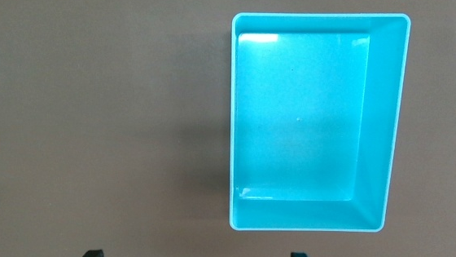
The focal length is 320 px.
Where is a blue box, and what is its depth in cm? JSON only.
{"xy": [317, 78], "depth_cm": 53.2}
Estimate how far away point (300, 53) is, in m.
0.524
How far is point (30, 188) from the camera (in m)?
0.596
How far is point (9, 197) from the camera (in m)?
0.601
